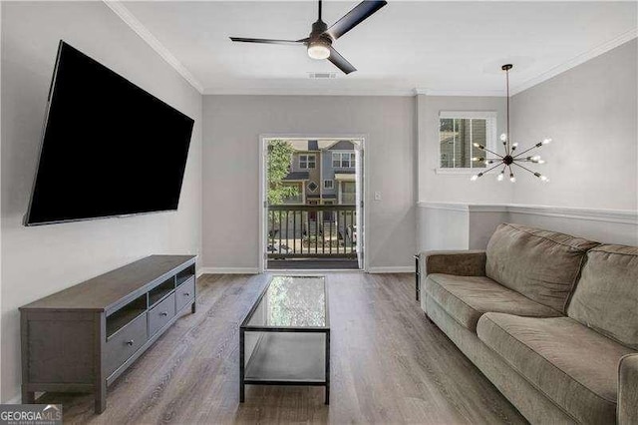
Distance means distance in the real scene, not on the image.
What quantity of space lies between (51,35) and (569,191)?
5266mm

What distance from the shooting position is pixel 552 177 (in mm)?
4582

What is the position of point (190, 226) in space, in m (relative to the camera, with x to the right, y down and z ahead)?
(-1.70, 0.19, 4.66)

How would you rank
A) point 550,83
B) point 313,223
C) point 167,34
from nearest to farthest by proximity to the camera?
point 167,34, point 550,83, point 313,223

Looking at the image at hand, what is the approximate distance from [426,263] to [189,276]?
221 centimetres

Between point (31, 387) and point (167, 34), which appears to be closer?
point (31, 387)

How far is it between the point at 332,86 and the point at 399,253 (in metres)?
2.62

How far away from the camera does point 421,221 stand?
5078 millimetres

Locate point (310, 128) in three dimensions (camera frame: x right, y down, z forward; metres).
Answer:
(-0.12, -1.23, 5.14)

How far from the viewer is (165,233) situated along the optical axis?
3830mm

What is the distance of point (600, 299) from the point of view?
1.91 metres

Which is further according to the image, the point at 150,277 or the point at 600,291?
the point at 150,277

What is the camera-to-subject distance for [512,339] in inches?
71.0

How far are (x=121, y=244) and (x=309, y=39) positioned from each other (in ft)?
7.27

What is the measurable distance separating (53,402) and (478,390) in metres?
2.46

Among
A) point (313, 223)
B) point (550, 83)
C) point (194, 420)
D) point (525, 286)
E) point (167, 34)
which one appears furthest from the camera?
point (313, 223)

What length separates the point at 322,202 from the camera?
1662cm

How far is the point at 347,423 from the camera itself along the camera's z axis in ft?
5.92

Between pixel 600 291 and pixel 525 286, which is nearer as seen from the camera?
pixel 600 291

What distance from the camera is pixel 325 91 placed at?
509 cm

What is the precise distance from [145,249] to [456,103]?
4655 mm

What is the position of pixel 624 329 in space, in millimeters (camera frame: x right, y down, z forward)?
(1509, 578, 1733)

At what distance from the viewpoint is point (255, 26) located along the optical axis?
3254mm
